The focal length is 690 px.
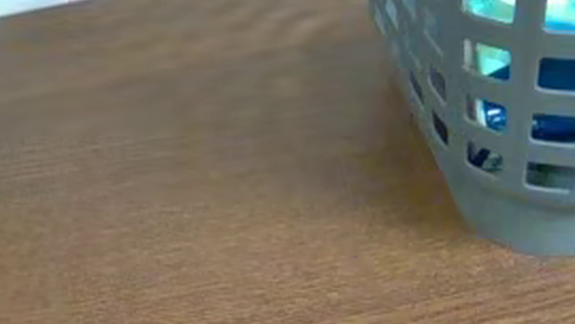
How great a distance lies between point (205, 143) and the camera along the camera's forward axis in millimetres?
400

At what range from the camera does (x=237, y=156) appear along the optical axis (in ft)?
1.270

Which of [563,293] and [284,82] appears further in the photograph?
[284,82]

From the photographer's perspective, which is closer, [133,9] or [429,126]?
[429,126]

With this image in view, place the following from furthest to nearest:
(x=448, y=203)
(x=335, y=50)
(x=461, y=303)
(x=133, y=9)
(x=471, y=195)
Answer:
(x=133, y=9) → (x=335, y=50) → (x=448, y=203) → (x=471, y=195) → (x=461, y=303)

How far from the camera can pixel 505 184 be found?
0.941 ft

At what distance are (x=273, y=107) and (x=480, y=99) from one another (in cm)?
16.7

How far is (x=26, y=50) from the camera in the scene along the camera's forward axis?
1.727ft

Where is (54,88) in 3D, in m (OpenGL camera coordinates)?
(-0.162, 0.051, -0.475)

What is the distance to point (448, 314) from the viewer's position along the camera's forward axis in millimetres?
285

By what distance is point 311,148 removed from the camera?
0.385m

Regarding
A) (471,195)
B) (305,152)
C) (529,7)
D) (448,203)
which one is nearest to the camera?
(529,7)

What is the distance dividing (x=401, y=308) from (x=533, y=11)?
0.408ft

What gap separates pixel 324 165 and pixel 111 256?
0.121 meters

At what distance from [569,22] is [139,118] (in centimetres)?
26.4

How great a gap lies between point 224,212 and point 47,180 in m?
0.114

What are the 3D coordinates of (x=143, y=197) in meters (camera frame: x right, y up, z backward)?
(-0.077, -0.019, -0.366)

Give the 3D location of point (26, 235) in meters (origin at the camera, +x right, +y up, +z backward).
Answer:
(-0.138, -0.038, -0.350)

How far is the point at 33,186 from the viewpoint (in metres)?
0.385

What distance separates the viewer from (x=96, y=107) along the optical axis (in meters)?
0.447

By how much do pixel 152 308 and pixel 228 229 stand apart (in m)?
0.059

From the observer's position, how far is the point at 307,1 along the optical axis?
1.746ft

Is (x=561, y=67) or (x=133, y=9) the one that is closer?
(x=561, y=67)
